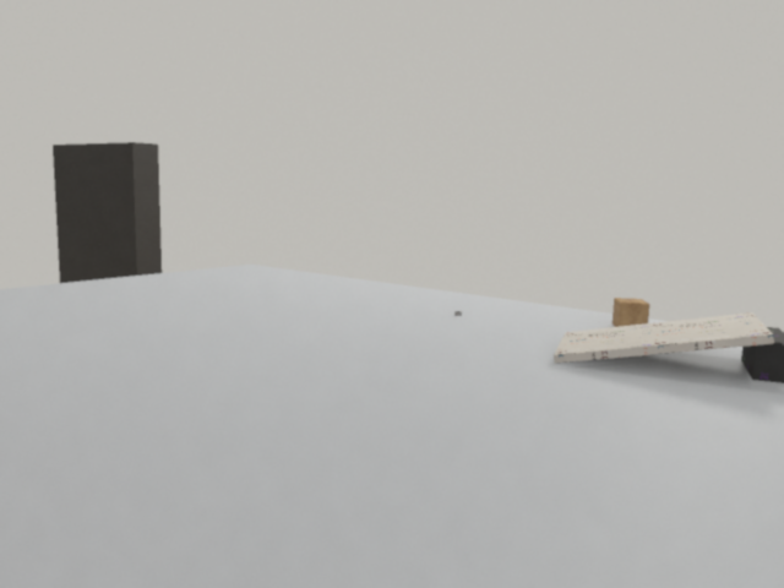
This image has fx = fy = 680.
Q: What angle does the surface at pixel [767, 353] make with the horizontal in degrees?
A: 90 deg.
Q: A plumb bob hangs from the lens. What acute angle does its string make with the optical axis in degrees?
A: 81 deg.
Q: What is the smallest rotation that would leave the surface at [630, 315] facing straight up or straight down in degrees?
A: 90 deg.
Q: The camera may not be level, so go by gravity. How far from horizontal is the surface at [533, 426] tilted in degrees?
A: 0 deg.
